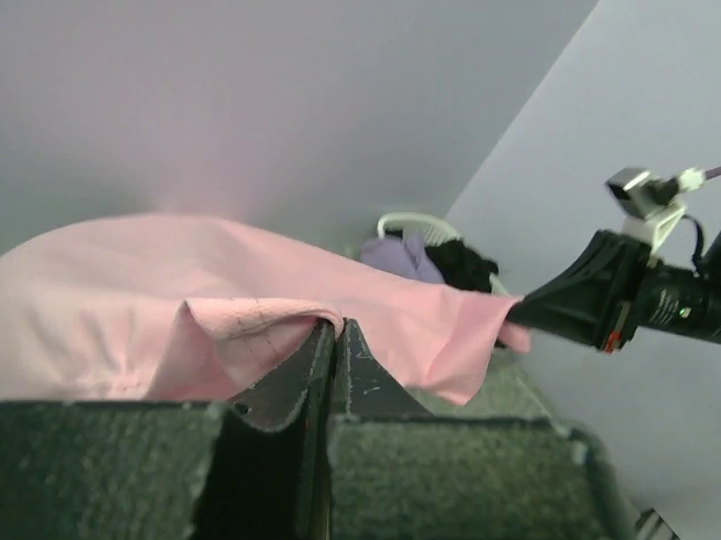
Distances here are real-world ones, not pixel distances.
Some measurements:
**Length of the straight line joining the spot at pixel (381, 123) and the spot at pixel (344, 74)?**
5.1 inches

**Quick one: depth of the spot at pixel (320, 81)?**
25.1 inches

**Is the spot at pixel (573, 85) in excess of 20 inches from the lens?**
yes

